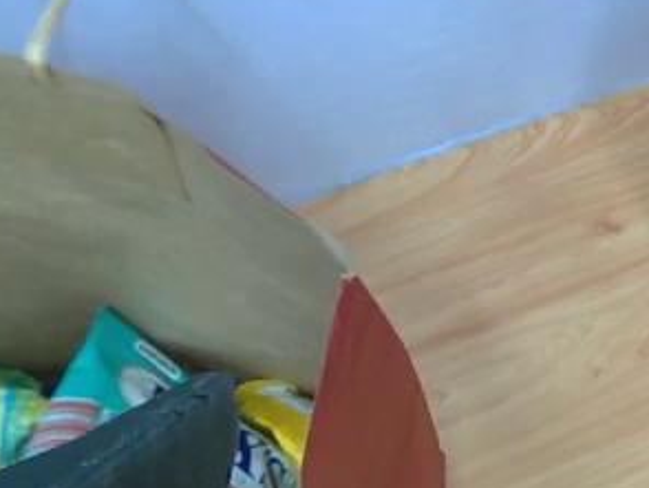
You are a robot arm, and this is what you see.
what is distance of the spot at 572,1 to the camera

46.3 cm, roughly.

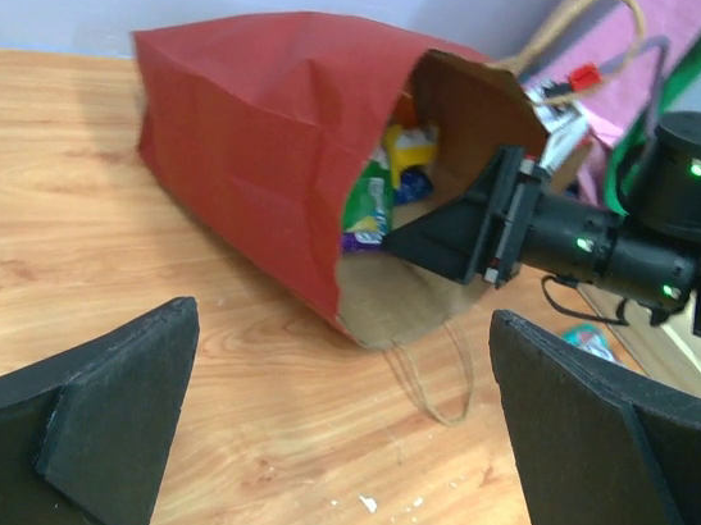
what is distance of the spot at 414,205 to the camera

55.4 cm, roughly.

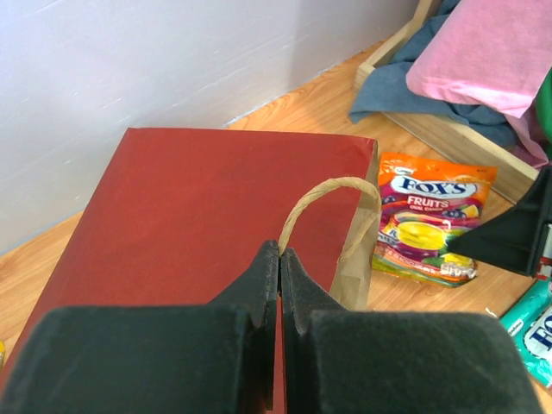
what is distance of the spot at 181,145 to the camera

34.3 cm, roughly.

